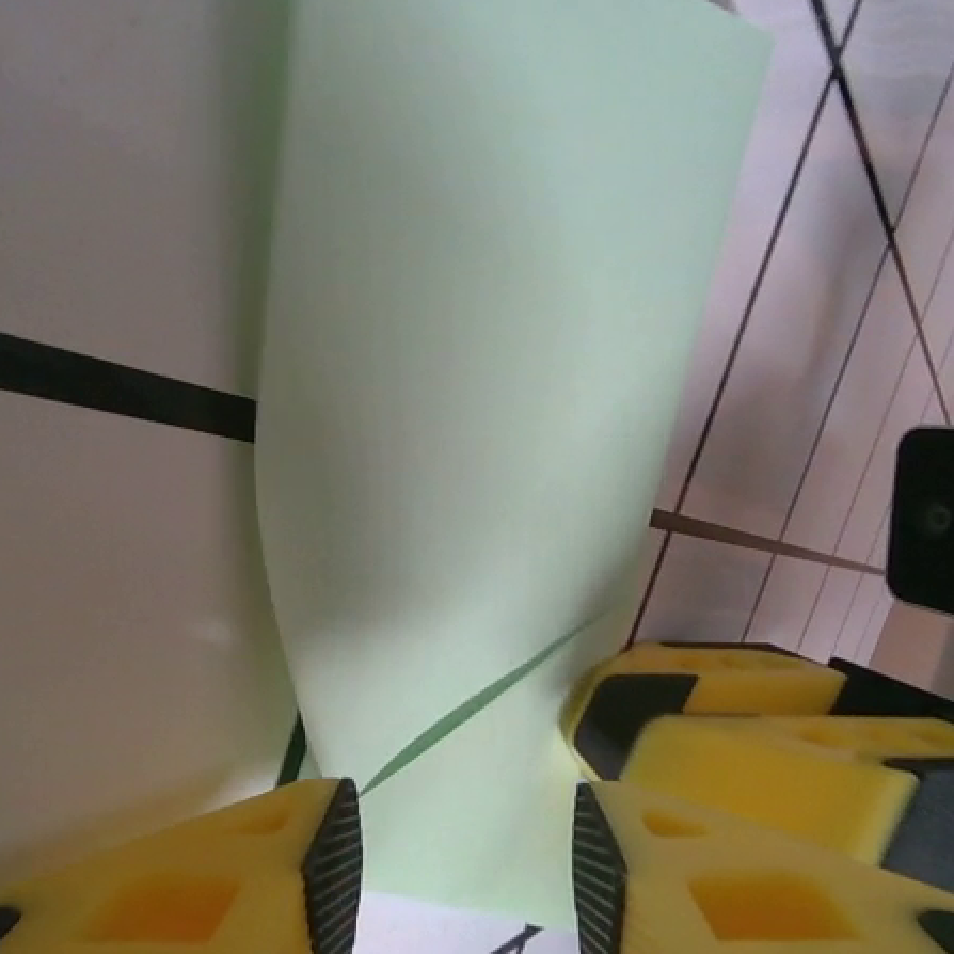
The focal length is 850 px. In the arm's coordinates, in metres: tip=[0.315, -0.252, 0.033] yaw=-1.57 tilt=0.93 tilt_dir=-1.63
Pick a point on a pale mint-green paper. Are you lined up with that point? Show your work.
Pale mint-green paper: pixel (509, 173)
Where the gripper would land if it went straight down: (329, 735)
Error right in the picture ≈ 0.034 m
Error up in the picture ≈ 0.062 m
Picture right, in the arm's axes = (cos(yaw), sin(yaw)) = (cos(-1.57), sin(-1.57)) = (0.001, -1.000)
Picture up, in the arm's axes = (-sin(yaw), cos(yaw)) = (1.000, 0.001)
Move = error right · picture right + error up · picture up = 0.034 · (0.001, -1.000) + 0.062 · (1.000, 0.001) = (0.062, -0.034) m
New position = tip + move = (0.315, -0.252) + (0.062, -0.034) = (0.377, -0.286) m
Length of the move = √(0.062² + (-0.034)²) = 0.071 m
Lined up (within 0.02 m)? 0.071 ≥ 0.02, so no
